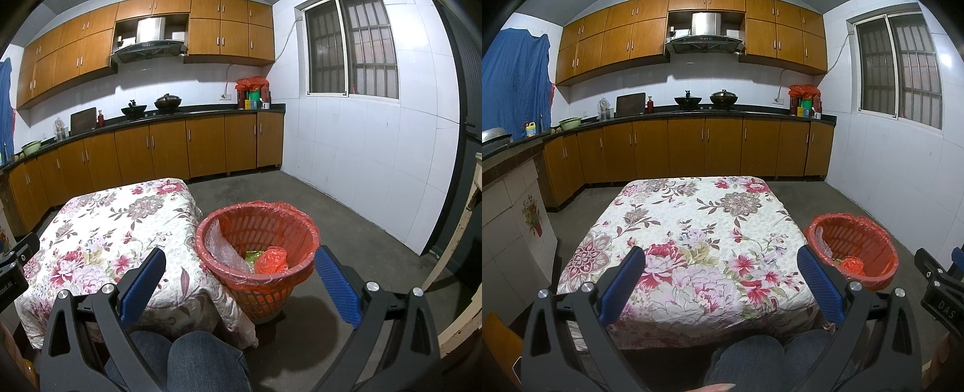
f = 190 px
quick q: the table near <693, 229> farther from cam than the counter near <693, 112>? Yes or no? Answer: No.
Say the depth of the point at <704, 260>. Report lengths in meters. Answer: About 0.35m.
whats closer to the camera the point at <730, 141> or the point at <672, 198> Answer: The point at <672, 198>.
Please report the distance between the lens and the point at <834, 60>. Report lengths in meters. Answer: About 1.50m.
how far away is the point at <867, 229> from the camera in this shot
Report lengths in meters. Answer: About 0.44m.
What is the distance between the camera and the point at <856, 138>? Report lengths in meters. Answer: About 1.52m.
